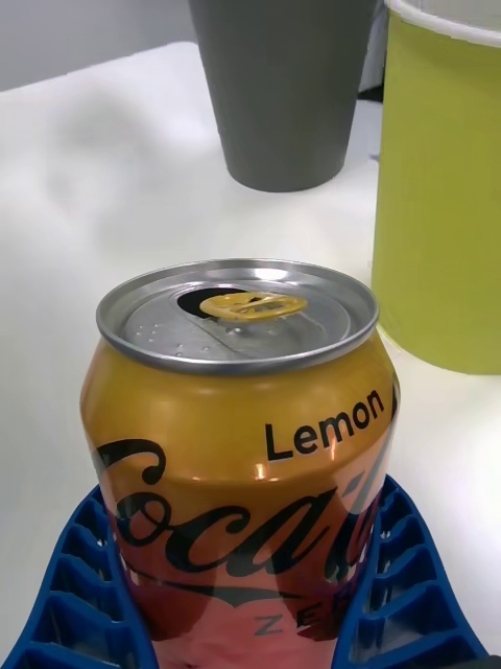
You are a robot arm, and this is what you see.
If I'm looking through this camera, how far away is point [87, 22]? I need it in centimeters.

Approximately 111.0 centimeters

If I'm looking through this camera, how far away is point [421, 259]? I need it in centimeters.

Approximately 27.7 centimeters

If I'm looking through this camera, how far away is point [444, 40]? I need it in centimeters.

Approximately 17.5 centimeters

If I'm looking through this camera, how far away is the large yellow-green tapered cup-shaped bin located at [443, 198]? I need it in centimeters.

Approximately 23.1 centimeters

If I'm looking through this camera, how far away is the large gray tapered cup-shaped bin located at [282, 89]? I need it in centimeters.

Approximately 41.7 centimeters

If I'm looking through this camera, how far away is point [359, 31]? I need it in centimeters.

Approximately 39.3 centimeters

